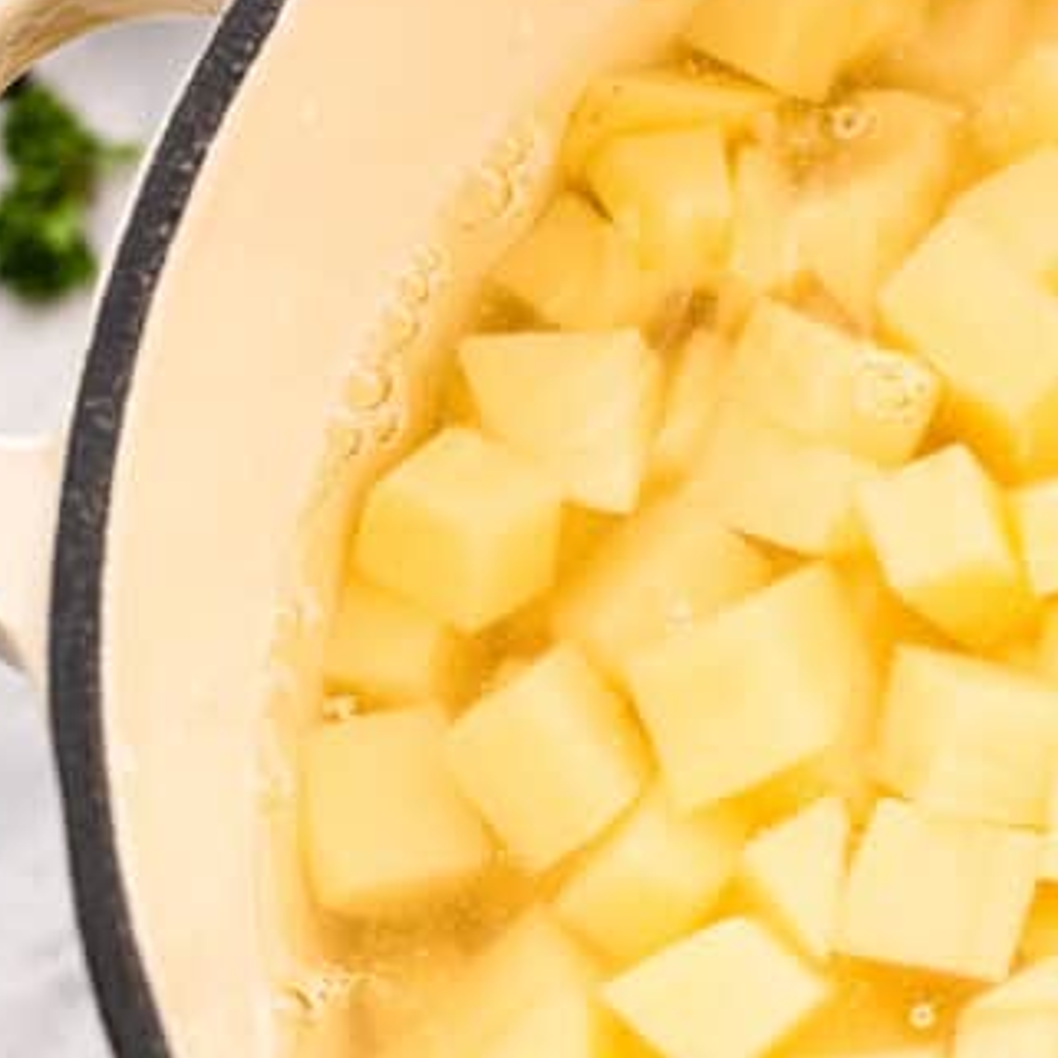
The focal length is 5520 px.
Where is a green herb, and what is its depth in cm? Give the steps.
Position in the image: (47, 196)
Edge pixels: (37, 298), (54, 90)
Apparent span = sqrt((54 - 37)**2 + (298 - 90)**2) = 209 px
Real span ~ 2.6 cm
Distance = focal length * real span / apparent span = 5520 * 2.6 / 209 = 68.7 cm
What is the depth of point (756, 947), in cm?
56.2
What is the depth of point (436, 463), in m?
0.59
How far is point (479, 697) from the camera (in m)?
0.59
